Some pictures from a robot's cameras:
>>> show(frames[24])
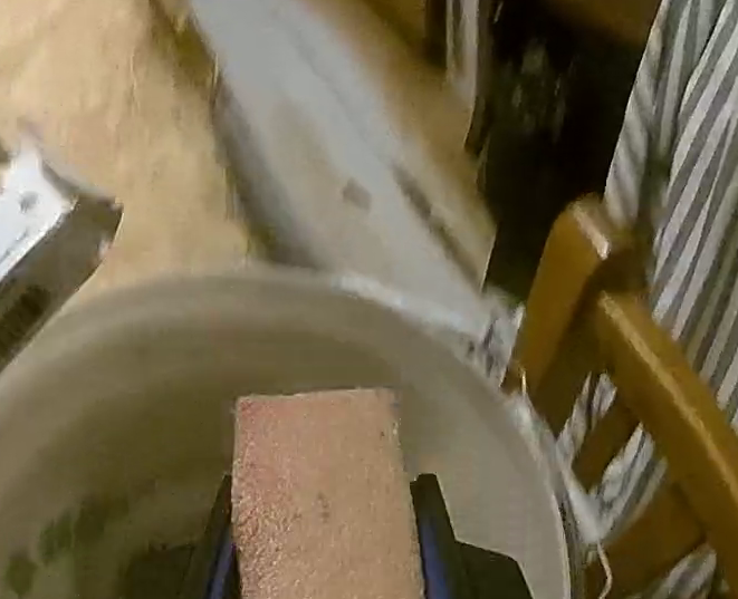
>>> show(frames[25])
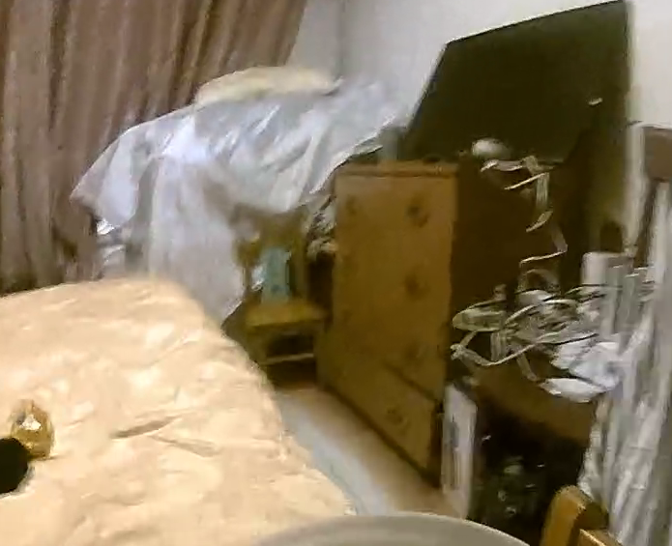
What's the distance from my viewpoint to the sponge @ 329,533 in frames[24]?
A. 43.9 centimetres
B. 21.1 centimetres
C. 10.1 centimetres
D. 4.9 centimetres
C
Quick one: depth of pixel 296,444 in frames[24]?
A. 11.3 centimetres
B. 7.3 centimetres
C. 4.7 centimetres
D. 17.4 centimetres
A
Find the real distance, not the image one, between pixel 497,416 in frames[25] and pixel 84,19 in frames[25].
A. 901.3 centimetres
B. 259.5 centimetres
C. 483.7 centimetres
B
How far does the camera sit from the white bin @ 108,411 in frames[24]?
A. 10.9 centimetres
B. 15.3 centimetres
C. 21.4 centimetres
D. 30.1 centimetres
D
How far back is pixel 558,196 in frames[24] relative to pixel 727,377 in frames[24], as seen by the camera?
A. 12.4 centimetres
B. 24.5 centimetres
B
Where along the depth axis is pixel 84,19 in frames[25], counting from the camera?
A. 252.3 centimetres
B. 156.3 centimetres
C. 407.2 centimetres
A
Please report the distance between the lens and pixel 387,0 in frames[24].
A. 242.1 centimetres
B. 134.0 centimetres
B
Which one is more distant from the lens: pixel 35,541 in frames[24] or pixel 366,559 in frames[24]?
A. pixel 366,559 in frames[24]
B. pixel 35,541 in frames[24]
B
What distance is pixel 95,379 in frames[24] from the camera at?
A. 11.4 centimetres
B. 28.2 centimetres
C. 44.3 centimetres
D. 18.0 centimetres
B
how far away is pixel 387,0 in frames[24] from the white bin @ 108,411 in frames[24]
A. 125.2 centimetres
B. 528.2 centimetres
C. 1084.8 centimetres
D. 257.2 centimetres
A
